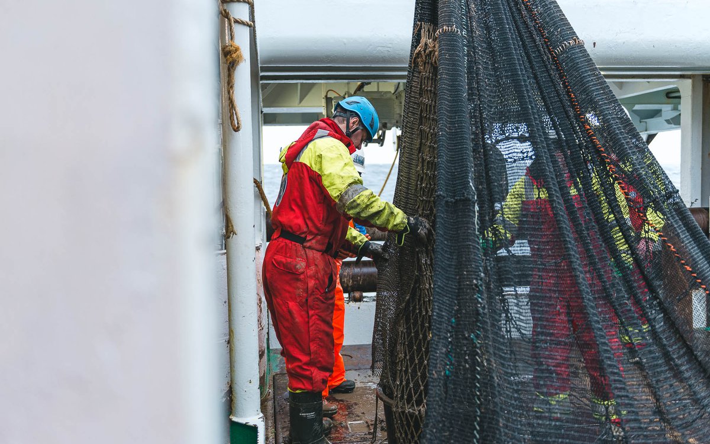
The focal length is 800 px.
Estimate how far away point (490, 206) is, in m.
3.142
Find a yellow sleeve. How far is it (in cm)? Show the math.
Location: (354, 189)
Endpoints: (315, 142), (394, 231)
Apparent size = √((394 - 315)² + (231 - 142)²) = 119 px
Physical size ≈ 60.3 cm
Depth = focal length × physical size / apparent size = 800 × 60.3 / 119 = 405.4 cm
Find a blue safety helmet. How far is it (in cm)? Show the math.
Location: (361, 113)
Endpoints: (341, 100), (379, 128)
Apparent size = √((379 - 341)² + (128 - 100)²) = 47 px
Physical size ≈ 26.6 cm
Depth = focal length × physical size / apparent size = 800 × 26.6 / 47 = 452.8 cm
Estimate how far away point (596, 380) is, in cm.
300.5
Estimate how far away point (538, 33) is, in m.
3.415
